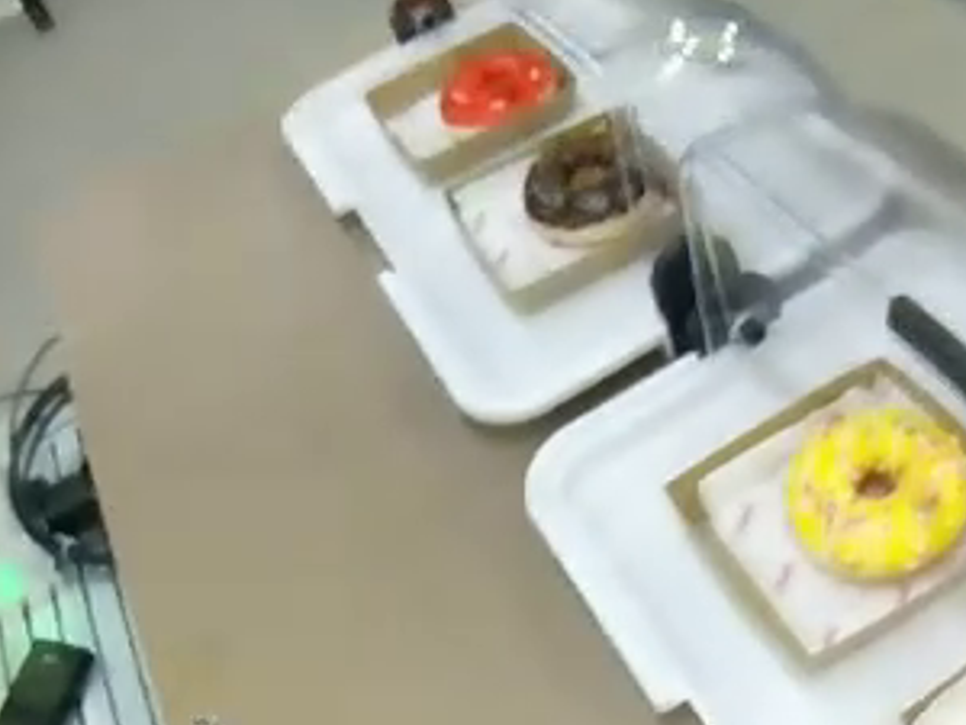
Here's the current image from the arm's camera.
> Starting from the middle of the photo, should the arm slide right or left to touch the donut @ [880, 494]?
Right
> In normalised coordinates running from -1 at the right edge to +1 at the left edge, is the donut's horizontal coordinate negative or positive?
Negative
